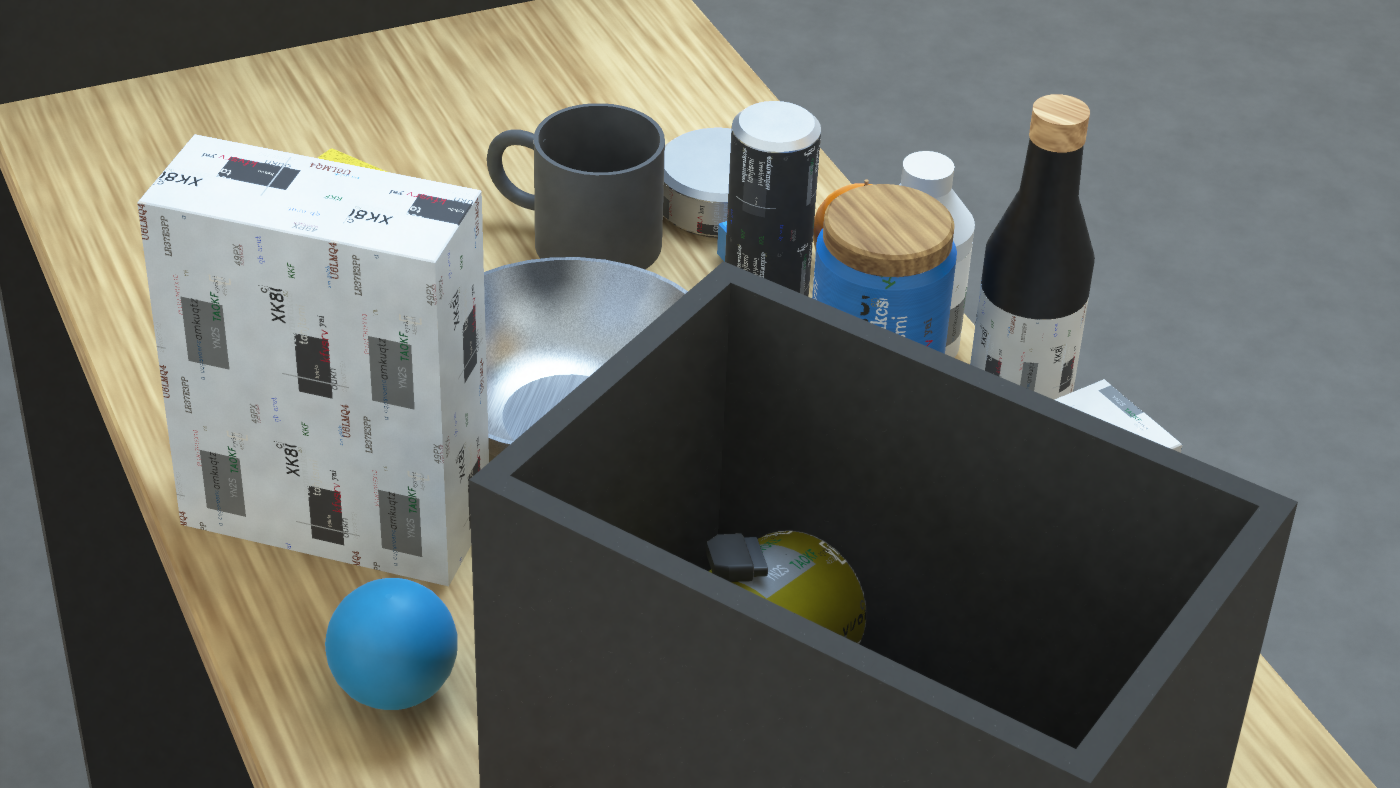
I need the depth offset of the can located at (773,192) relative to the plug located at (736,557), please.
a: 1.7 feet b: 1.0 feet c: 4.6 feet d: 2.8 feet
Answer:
b: 1.0 feet
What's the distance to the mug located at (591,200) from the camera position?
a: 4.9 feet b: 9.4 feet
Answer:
a: 4.9 feet
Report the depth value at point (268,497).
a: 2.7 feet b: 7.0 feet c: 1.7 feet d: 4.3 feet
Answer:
d: 4.3 feet
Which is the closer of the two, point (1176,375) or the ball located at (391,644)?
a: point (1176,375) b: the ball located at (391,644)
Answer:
b: the ball located at (391,644)
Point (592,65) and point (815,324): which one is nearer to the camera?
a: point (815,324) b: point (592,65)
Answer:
a: point (815,324)
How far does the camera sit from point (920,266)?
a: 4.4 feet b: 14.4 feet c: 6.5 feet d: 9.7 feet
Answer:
a: 4.4 feet
